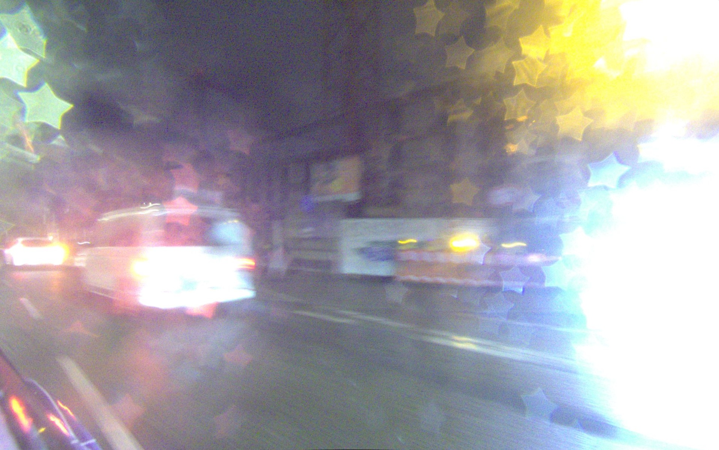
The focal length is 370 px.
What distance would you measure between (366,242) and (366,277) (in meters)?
1.20

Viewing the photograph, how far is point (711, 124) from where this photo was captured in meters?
19.6

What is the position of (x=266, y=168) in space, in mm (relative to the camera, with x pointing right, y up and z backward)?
(-7262, 4446, -31109)

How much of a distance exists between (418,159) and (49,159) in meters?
34.7

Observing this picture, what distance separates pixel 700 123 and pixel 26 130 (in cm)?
4962

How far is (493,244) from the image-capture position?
414 inches

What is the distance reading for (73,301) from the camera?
8.28 metres

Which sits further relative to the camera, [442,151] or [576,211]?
[442,151]

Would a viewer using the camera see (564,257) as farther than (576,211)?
No

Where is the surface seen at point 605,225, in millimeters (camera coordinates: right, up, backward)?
(8709, -62, -12931)

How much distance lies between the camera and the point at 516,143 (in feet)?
68.4

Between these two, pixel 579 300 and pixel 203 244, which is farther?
pixel 579 300

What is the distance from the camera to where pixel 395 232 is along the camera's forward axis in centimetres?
1164

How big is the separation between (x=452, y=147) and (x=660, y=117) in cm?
1278

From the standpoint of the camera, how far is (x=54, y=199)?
38430 mm

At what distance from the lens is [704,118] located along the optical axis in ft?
61.5

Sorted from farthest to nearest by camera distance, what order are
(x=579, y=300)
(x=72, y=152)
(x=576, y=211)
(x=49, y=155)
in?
(x=49, y=155), (x=72, y=152), (x=576, y=211), (x=579, y=300)

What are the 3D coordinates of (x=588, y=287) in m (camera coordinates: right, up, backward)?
(6.67, -1.76, -10.64)

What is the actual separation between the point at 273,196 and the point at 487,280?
23271 mm

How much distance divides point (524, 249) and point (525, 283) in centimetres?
91

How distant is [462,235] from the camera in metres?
10.8

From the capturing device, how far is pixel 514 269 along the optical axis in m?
10.3

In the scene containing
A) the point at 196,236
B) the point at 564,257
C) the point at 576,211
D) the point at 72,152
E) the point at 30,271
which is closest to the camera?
the point at 196,236
